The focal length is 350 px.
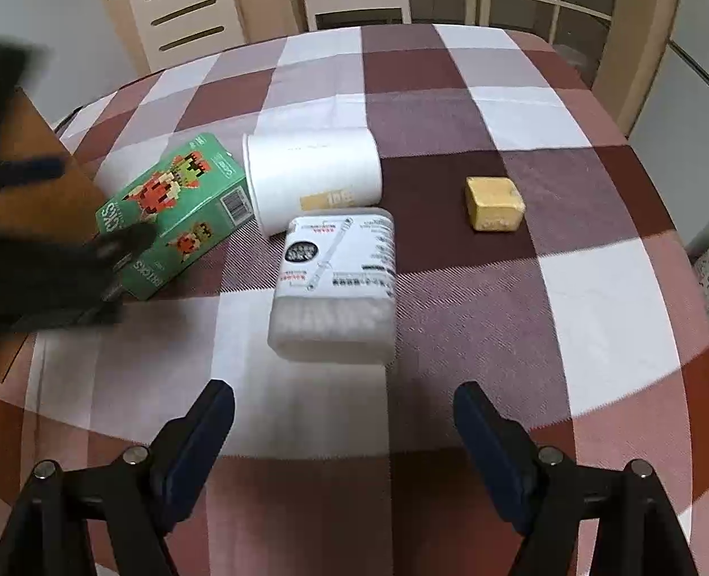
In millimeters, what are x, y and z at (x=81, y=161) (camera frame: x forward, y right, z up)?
(337, -364, 171)

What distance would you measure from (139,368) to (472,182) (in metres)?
0.257

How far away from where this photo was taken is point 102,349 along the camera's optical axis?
0.210 meters

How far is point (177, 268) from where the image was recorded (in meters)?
0.224

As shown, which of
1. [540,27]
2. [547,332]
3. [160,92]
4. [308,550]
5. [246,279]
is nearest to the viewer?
[308,550]

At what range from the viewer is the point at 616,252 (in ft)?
0.664

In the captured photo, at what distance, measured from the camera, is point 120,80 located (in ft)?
2.911

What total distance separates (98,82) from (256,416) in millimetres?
1272

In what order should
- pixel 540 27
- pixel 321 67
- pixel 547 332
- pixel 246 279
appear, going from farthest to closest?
pixel 540 27
pixel 321 67
pixel 246 279
pixel 547 332

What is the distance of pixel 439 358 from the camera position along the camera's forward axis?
0.186m

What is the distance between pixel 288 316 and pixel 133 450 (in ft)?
0.332

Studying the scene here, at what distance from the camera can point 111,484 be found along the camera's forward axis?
0.058 metres

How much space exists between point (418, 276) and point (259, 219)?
0.103 meters

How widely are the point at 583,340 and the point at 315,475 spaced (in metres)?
0.176

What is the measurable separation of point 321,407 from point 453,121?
0.254m

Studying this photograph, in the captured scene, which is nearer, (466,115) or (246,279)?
(246,279)

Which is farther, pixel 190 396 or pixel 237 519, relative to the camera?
pixel 190 396

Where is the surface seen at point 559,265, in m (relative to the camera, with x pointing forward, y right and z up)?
(0.203, 0.137, 0.015)

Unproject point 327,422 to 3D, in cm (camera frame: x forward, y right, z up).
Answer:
(17.6, -1.4, -7.2)

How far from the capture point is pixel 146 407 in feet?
0.616

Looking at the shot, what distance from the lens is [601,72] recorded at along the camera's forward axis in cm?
109.4

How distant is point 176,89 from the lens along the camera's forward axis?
37.5 cm

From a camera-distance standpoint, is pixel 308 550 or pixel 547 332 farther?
pixel 547 332
